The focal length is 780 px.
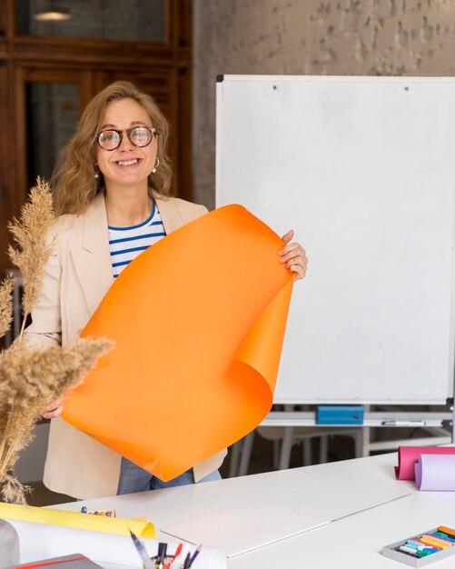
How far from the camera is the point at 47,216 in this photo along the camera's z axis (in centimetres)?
116

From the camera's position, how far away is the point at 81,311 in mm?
2070

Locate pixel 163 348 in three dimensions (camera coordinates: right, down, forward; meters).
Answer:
(-0.15, 0.14, 1.77)

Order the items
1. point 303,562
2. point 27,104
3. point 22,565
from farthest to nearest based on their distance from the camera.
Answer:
point 27,104
point 303,562
point 22,565

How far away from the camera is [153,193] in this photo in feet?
7.33

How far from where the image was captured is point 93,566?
1.08 meters

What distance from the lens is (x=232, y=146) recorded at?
2787 mm

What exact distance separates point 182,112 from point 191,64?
1.25 feet

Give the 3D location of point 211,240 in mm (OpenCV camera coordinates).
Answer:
(-40, -107, 1906)

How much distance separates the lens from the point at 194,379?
1767 mm

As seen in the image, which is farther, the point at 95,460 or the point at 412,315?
the point at 412,315

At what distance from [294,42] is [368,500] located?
130 inches

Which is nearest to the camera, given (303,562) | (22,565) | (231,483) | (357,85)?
(22,565)

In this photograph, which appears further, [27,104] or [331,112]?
[27,104]

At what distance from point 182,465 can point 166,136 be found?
973 mm

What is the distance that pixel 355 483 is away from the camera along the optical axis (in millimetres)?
1874

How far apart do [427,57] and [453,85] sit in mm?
578

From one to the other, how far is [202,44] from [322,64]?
2233 millimetres

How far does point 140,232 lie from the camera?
213cm

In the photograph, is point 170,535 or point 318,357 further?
point 318,357

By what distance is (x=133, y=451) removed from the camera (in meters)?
1.73

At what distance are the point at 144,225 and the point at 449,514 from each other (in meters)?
1.07

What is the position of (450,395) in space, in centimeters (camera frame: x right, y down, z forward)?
(79, 40, 278)
